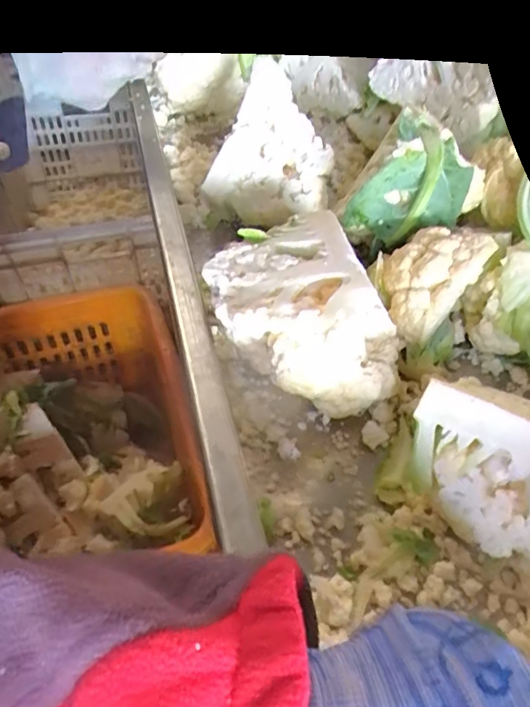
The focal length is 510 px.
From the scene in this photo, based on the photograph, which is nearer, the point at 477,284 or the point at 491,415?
the point at 491,415

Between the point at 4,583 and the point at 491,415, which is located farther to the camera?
the point at 491,415

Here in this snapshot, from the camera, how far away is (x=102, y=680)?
0.471ft

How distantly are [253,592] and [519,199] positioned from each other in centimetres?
34.6

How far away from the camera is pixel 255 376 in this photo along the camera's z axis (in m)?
0.372

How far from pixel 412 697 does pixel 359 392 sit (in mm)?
183

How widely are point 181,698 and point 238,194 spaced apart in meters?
0.385

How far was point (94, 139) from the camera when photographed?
104.6 centimetres

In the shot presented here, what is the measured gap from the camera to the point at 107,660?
0.146 meters

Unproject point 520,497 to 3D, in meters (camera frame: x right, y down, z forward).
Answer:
(0.137, 0.077, 0.275)

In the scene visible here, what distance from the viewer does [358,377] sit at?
0.316m

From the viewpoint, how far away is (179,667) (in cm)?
14.7

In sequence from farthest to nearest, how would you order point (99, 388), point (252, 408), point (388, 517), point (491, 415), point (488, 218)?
1. point (99, 388)
2. point (488, 218)
3. point (252, 408)
4. point (388, 517)
5. point (491, 415)

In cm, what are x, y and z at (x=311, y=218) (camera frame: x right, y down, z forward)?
(3.3, -9.5, 36.4)

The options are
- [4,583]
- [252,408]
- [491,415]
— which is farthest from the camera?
[252,408]

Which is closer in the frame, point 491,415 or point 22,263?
point 491,415

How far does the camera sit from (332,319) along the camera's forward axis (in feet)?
0.913

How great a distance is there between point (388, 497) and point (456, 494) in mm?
43

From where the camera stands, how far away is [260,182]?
0.457m

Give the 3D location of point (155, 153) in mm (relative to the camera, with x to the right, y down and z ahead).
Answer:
(-101, -184, 473)

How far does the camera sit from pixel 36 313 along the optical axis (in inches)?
22.85

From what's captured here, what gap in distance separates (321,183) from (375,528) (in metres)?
0.294

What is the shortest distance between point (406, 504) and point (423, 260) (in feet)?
0.531
